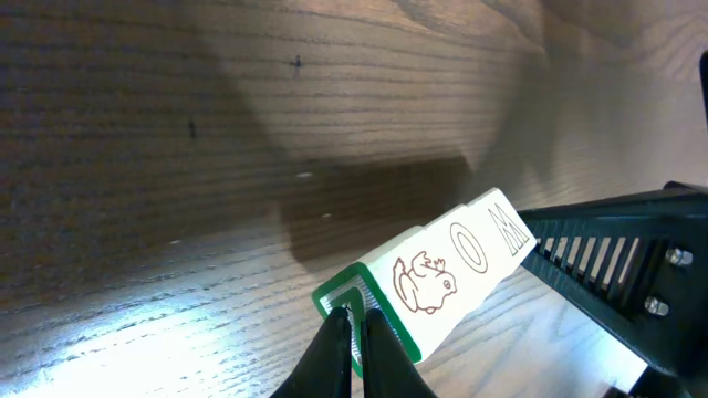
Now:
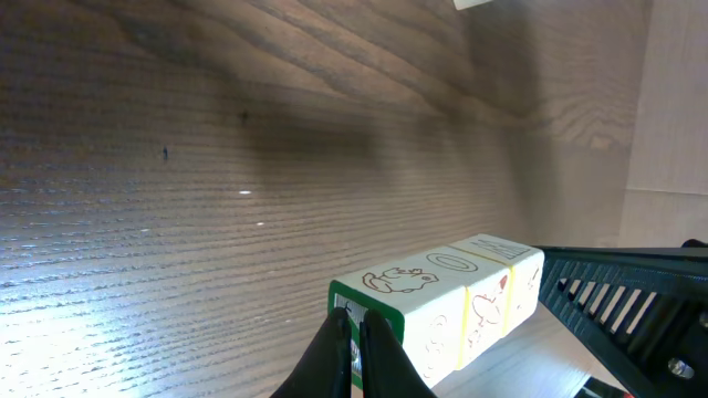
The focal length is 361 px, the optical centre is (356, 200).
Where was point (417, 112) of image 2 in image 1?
[511, 46]
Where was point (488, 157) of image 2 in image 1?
[587, 102]
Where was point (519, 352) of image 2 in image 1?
hidden
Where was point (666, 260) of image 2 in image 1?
moved
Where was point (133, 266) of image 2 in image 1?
[166, 294]
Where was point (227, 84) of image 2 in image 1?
[269, 16]
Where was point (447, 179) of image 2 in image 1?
[543, 134]
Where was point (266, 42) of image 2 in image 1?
out of view
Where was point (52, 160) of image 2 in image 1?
[22, 152]
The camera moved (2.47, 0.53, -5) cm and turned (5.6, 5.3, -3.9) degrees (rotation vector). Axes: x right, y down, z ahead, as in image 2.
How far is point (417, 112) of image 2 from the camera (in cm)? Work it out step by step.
Same point in image 1: (511, 46)
Lens distortion: small
Corrected for the turn = (511, 46) rotated by (-5.6, -5.3, 3.9) degrees = (477, 100)
Shift in x = 477 − 417 = 60 px
Pixels from centre = 477 − 356 = 121 px
Depth = (focal length × move right − pixels from centre × move ahead) / shift = (361 × 2.47 − 121 × (-5)) / 60 = (891.67 − (-605)) / 60 = 1496.67 / 60 = 24.9 cm
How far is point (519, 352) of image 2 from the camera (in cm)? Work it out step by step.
Same point in image 1: hidden, so can't triangulate
Estimated depth ≈ 44.0 cm
